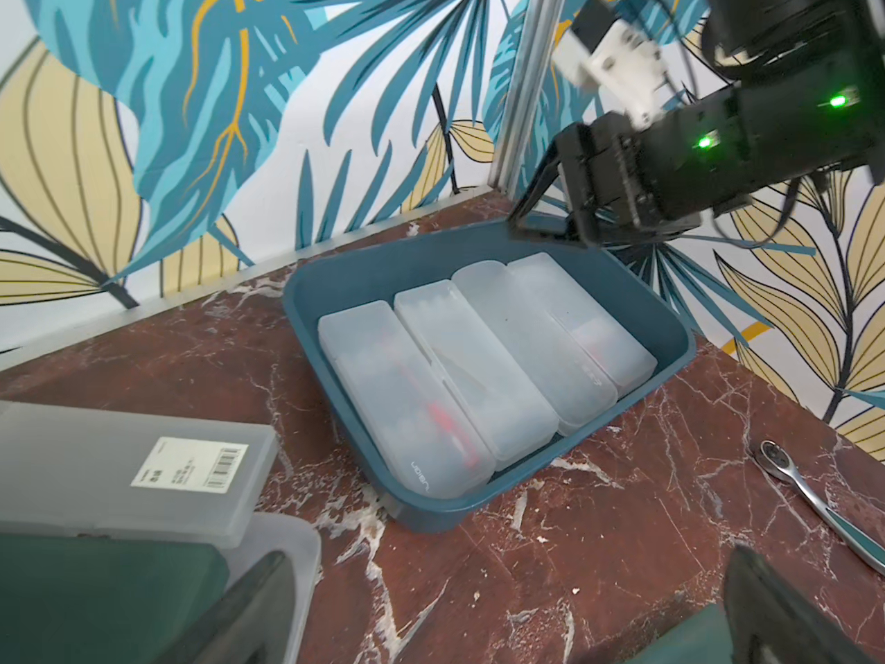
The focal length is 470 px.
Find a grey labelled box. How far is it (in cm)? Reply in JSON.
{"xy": [59, 465], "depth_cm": 28.7}
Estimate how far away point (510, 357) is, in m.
0.454
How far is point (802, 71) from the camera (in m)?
0.219
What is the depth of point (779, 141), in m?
0.228
